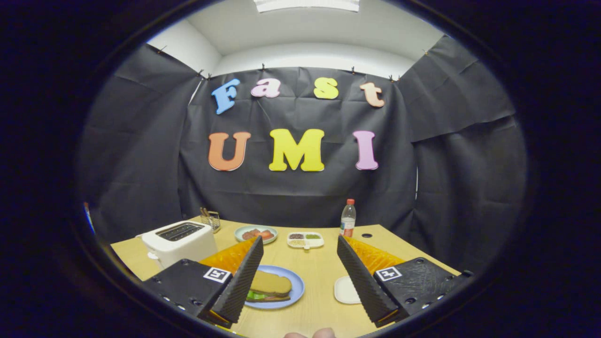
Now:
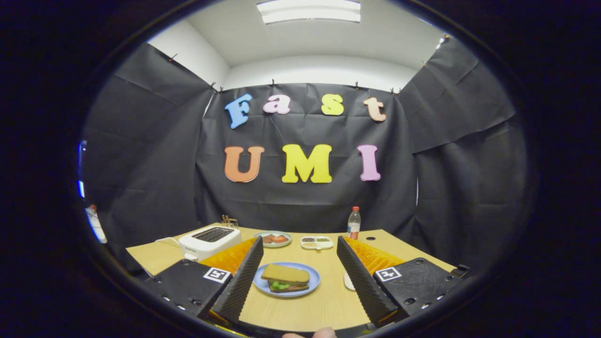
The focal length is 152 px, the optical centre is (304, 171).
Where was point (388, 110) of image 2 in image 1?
[386, 96]
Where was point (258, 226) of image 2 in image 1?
[243, 219]
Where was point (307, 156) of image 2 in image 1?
[297, 141]
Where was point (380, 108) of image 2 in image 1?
[378, 93]
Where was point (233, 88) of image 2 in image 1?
[221, 74]
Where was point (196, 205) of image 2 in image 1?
[181, 197]
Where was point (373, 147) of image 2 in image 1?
[371, 134]
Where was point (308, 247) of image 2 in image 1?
[295, 246]
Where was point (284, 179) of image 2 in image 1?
[271, 166]
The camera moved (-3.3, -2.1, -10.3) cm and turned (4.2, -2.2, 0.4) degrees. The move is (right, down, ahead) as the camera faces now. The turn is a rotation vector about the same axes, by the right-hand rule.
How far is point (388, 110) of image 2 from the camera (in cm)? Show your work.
Same point in image 1: (386, 96)
Lens distortion: too large to triangulate
Depth by eye ≈ 108.0 cm
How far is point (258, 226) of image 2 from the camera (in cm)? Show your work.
Same point in image 1: (243, 219)
Lens distortion: too large to triangulate
Depth by eye ≈ 99.2 cm
